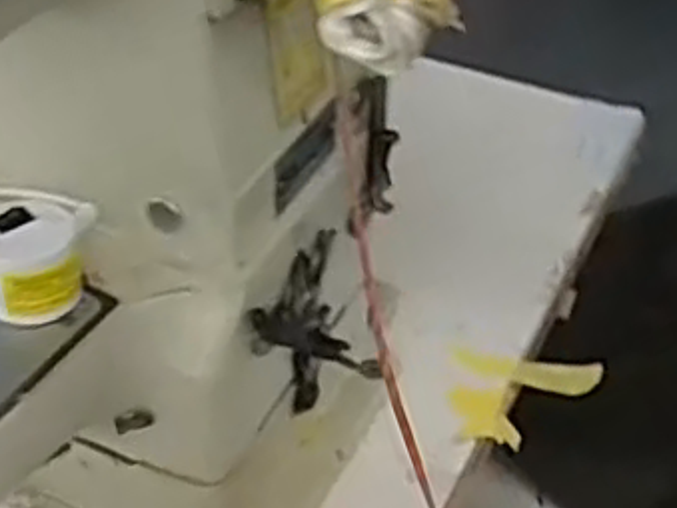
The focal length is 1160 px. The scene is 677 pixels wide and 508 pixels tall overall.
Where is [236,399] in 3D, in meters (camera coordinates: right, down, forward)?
(-0.042, 0.060, 0.474)

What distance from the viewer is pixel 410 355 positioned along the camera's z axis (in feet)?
2.06

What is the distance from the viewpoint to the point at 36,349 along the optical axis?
0.40 meters

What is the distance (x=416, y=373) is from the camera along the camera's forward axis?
0.62 m

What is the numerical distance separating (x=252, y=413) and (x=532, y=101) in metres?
0.40

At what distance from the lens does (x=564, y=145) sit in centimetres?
78.6

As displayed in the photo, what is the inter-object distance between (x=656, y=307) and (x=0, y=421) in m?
0.52

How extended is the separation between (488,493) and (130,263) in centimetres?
44.3

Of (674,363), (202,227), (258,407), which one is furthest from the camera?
(674,363)

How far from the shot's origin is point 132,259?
0.44 m

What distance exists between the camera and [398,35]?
1.158 ft

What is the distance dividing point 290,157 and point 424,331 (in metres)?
0.21

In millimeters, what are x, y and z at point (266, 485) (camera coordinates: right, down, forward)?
(-34, 109, 546)

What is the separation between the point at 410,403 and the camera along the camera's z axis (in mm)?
604

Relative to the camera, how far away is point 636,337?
0.78m

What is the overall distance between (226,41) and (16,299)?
0.377 feet

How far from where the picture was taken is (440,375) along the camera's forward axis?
62.2 centimetres

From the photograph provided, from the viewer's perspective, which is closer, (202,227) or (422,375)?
(202,227)

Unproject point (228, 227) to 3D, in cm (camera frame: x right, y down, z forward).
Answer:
(-4.1, -1.0, 42.5)

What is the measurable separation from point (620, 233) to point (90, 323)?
493mm

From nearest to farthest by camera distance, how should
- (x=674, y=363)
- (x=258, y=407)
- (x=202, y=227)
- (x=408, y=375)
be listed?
(x=202, y=227) → (x=258, y=407) → (x=408, y=375) → (x=674, y=363)

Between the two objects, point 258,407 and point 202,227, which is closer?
point 202,227

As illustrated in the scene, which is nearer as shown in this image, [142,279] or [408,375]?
[142,279]
